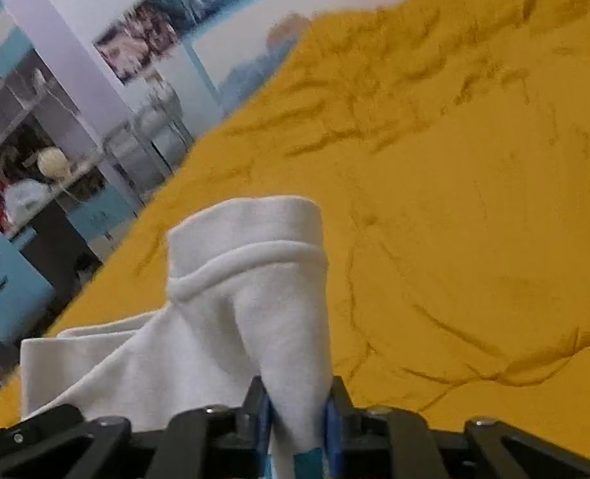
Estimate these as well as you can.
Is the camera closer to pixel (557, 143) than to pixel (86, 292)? Yes
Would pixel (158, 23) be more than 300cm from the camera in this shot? No
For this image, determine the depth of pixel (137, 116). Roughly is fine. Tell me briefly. Pixel (137, 116) sits about 189cm away.
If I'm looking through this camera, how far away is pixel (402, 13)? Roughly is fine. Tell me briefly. About 131cm from the camera.
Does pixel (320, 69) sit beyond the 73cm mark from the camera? Yes
